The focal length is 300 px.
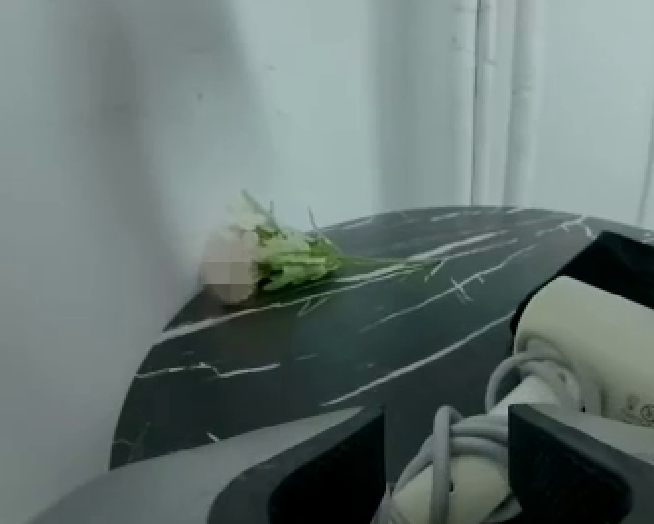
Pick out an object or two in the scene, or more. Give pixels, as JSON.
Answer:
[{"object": "coiled cord", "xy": [442, 479]}]

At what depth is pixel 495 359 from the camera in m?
0.19

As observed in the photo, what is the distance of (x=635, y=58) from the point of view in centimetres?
50.2

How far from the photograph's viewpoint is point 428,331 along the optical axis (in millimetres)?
239

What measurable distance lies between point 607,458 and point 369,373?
175mm

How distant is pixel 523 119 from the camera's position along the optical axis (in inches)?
24.66

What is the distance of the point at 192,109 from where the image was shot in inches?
13.59

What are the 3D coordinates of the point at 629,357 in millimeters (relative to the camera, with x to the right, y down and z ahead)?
(136, 48, 87)

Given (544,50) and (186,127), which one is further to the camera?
(544,50)

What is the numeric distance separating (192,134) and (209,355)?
24.7cm

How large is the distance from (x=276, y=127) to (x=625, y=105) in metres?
1.07

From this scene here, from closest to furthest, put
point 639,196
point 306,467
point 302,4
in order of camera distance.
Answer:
point 306,467, point 302,4, point 639,196

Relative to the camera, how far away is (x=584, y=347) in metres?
0.11

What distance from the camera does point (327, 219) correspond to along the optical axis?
26.76 inches

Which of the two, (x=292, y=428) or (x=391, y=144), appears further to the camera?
(x=391, y=144)

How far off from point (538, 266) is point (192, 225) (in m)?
0.42

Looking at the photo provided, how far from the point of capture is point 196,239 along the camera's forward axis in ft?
1.22

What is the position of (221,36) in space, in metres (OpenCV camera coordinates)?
(-0.159, -0.289, 0.359)
